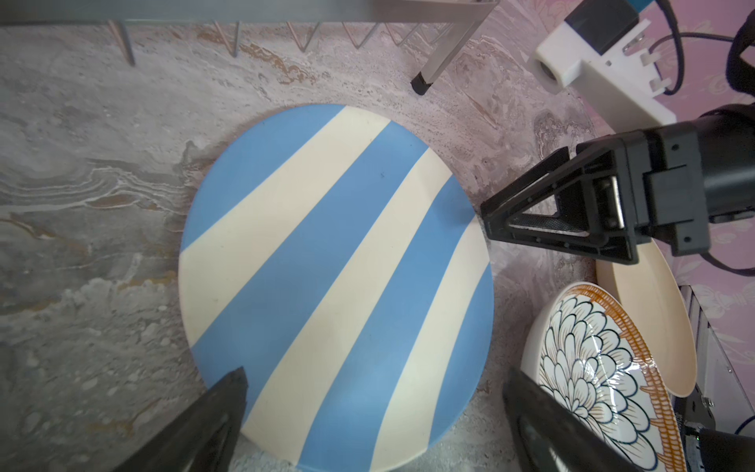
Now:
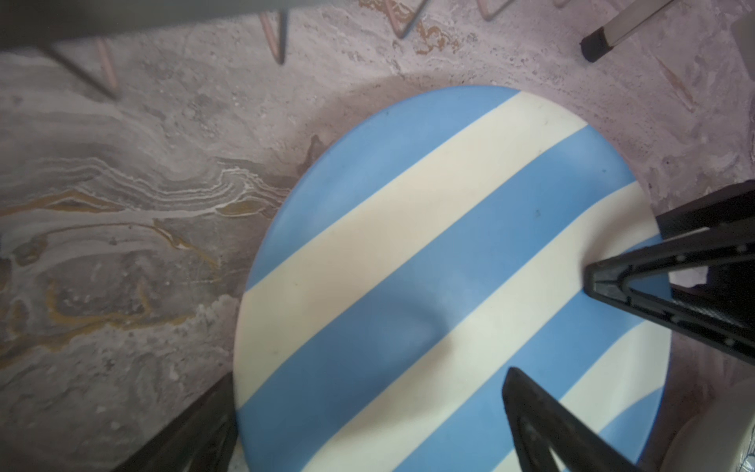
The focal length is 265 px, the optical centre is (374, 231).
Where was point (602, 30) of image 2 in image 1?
[420, 73]
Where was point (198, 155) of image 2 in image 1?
[65, 156]
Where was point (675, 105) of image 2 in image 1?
[484, 125]
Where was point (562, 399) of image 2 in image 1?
[420, 327]
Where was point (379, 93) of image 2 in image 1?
[249, 110]
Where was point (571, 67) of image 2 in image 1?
[406, 98]
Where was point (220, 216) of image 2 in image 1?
[90, 209]
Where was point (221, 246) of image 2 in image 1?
[92, 234]
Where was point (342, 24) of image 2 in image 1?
[212, 59]
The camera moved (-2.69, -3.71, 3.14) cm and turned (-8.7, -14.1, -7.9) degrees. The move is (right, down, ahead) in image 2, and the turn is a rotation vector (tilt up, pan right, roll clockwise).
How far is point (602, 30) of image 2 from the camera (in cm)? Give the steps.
In image 1: (420, 73)
Lens distortion: small, but non-square pixels can throw off triangulation
Depth by eye ≈ 16.3 cm
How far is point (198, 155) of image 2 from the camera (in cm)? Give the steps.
In image 1: (65, 156)
Lens distortion: small
With the camera's turn undone = (65, 156) rotated by (8.7, 14.1, 7.9) degrees = (187, 99)
Parallax in y = 99 − 155 = -56 px
Pixels from centre = 99 − 231 = -132 px
Depth = (focal length × move down − pixels from centre × move ahead) / parallax = (265 × (-3.71) − (-132) × 3.14) / (-56) = (-983.15 − (-414.48)) / (-56) = -568.67 / (-56) = 10.2 cm
